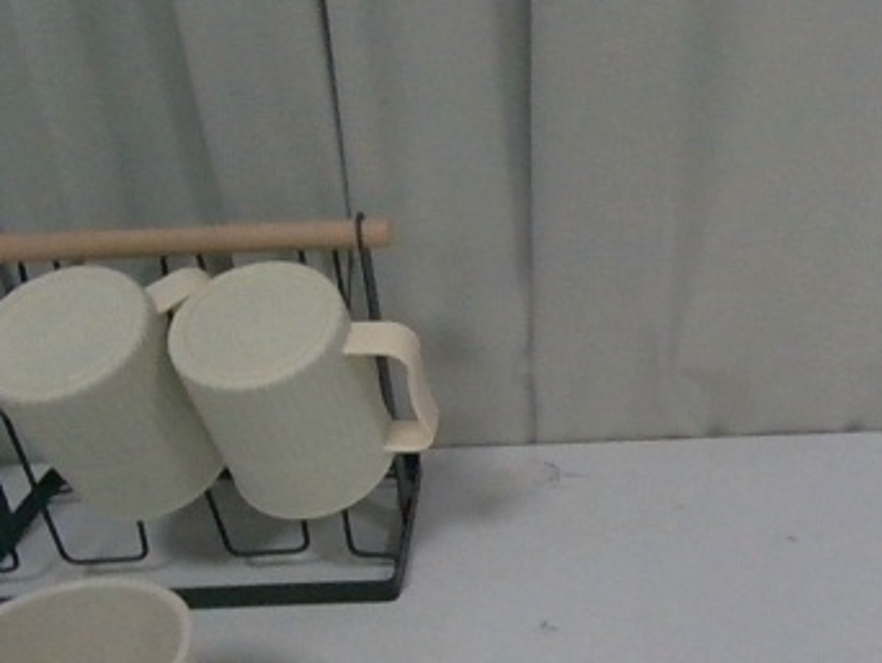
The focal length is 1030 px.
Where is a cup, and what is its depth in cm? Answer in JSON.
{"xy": [73, 346], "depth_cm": 42.4}
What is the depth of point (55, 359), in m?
0.420
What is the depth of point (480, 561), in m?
0.552
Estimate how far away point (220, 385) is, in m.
0.415
